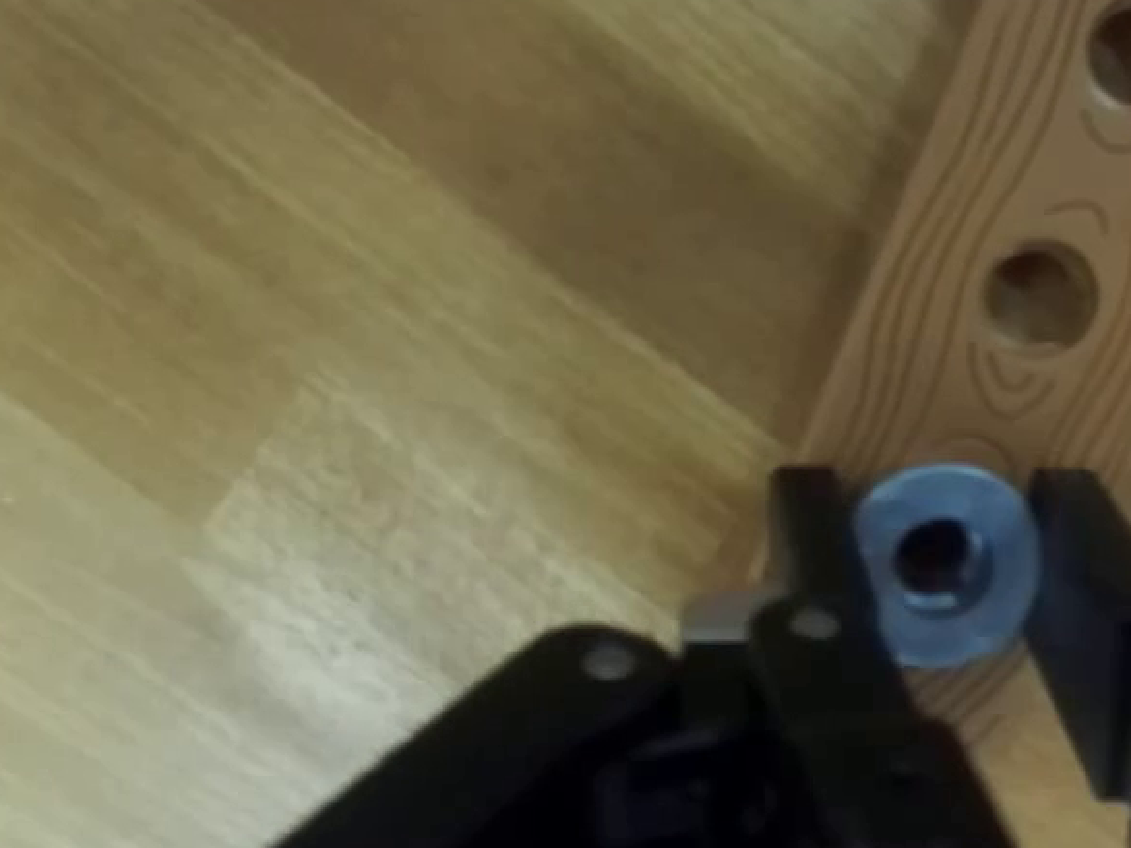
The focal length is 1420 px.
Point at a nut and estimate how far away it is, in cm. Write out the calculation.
Position in the image: (978, 630)
Opposite edges: (928, 466), (979, 659)
Size in the image = √((979 - 928)² + (659 - 466)²) = 200 px
Real size ≈ 2.4 cm
Depth = focal length × real size / size in the image = 1420 × 2.4 / 200 = 17.0 cm
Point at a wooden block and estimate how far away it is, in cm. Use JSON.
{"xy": [1093, 177], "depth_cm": 17.1}
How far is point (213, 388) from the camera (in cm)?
17.5
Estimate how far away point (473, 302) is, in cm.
17.4
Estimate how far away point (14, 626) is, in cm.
17.9
